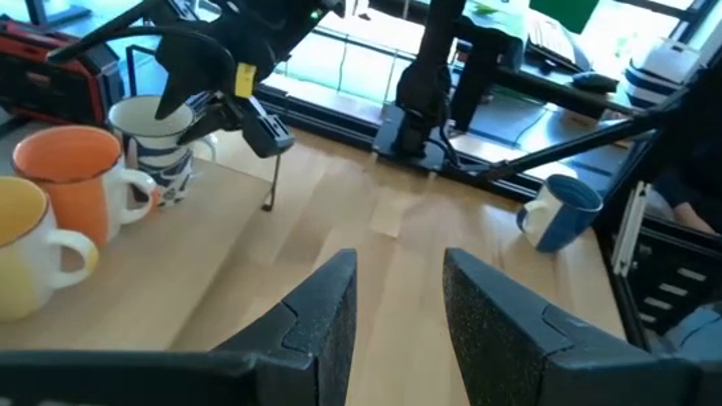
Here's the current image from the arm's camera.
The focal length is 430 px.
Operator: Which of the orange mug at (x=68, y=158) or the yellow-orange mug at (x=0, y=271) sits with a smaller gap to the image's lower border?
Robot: The yellow-orange mug.
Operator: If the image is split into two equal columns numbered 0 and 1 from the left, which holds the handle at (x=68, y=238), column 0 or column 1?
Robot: Column 0.
